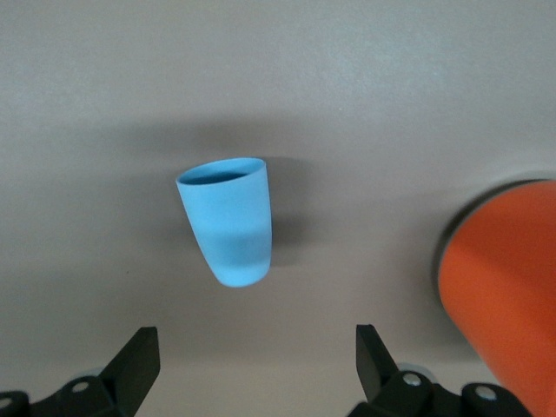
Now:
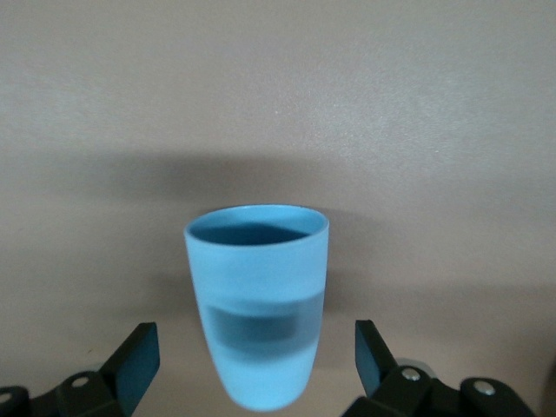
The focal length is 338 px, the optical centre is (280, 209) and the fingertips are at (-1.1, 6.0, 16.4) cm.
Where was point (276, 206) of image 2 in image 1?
[235, 159]
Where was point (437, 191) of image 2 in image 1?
[344, 136]
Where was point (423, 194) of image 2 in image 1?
[335, 139]
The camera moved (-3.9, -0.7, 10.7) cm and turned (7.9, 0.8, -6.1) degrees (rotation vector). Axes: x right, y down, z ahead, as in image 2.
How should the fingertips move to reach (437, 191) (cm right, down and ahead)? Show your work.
Same point in image 1: (344, 136)
Lens distortion: small
Corrected for the turn = (344, 136) rotated by (-7.9, -0.8, 6.1) degrees = (343, 190)
Disparity in x = 343 - 437 = -94 px
Pixels from centre = 343 - 280 = 63 px
Depth = (focal length × move right - pixels from centre × move ahead) / disparity = (338 × (-3.9) - 63 × 10.7) / (-94) = (-1318.2 - 674.1) / (-94) = -1992.3 / (-94) = 21.2 cm
Right of the camera ≈ 10.0 cm
Down from the camera ≈ -1.2 cm
From the fingertips = (right, down, depth) - fingertips = (10.0, -1.2, 21.2) - (-1.1, 6.0, 16.4) = (11.1, -7.2, 4.8) cm
Between the fingers? no
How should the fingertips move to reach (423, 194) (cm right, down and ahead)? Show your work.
Same point in image 1: (335, 139)
Lens distortion: small
Corrected for the turn = (335, 139) rotated by (-7.9, -0.8, 6.1) degrees = (334, 192)
Disparity in x = 334 - 423 = -89 px
Pixels from centre = 334 - 280 = 54 px
Depth = (focal length × move right - pixels from centre × move ahead) / disparity = (338 × (-3.9) - 54 × 10.7) / (-89) = (-1318.2 - 577.8) / (-89) = -1896 / (-89) = 21.3 cm
Right of the camera = (x - centre x) × depth / focal length = (423 - 280) × 21.3 / 338 = 9.0 cm
Down from the camera = (y - centre y) × depth / focal length = (194 - 209) × 21.3 / 338 = -0.9 cm
From the fingertips = (right, down, depth) - fingertips = (9.0, -0.9, 21.3) - (-1.1, 6.0, 16.4) = (10.1, -6.9, 4.9) cm
Between the fingers? no
